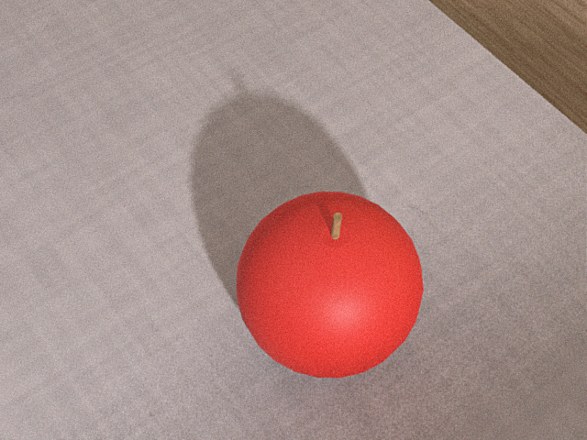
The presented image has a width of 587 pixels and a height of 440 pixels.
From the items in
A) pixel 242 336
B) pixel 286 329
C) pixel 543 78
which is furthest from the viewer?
pixel 543 78

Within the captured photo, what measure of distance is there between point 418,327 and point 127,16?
0.621ft

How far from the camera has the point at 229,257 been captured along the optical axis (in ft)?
1.136

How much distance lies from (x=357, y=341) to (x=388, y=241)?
1.24 inches

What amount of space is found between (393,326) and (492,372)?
5.4 centimetres

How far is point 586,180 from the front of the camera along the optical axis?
1.221 feet

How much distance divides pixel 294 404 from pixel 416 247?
0.253 ft

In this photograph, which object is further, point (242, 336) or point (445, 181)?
point (445, 181)

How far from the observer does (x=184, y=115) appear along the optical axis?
38.4cm

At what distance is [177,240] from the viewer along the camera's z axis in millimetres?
349

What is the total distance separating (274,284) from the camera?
0.935 feet

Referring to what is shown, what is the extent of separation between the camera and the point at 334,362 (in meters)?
0.289

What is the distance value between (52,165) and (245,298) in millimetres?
115

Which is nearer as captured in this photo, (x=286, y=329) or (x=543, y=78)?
(x=286, y=329)

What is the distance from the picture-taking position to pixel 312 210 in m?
0.293

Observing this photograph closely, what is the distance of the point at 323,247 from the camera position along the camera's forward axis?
0.284 metres

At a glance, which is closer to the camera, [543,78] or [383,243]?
[383,243]

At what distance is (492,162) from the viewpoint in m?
0.375

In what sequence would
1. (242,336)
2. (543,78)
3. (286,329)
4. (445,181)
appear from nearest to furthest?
(286,329)
(242,336)
(445,181)
(543,78)

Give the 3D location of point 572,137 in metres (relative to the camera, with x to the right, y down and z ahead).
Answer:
(0.112, -0.033, 0.384)

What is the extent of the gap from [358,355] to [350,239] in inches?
1.37

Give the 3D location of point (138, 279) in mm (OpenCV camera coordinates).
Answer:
(-54, 21, 340)

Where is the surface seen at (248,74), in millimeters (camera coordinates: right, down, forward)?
(-19, -60, 398)
